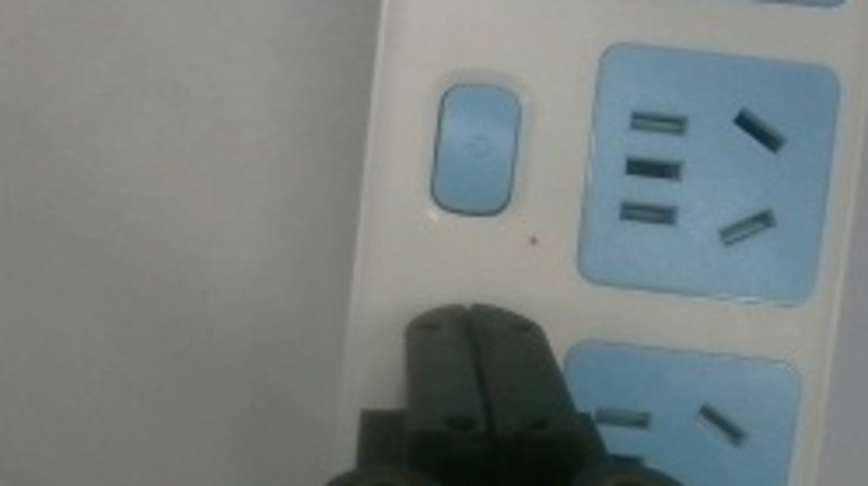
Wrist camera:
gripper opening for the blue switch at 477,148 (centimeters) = 1.1
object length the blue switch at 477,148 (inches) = 0.7
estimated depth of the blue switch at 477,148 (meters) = 0.108
